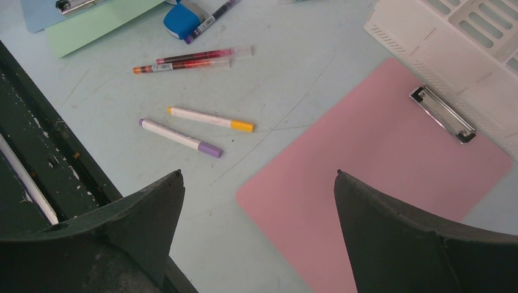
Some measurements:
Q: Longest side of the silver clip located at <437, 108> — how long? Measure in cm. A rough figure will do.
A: 10
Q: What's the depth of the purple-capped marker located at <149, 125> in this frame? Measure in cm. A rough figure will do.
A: 36
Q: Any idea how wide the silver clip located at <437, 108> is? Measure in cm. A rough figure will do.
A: 3
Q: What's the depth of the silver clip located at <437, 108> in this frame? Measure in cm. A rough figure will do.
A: 37
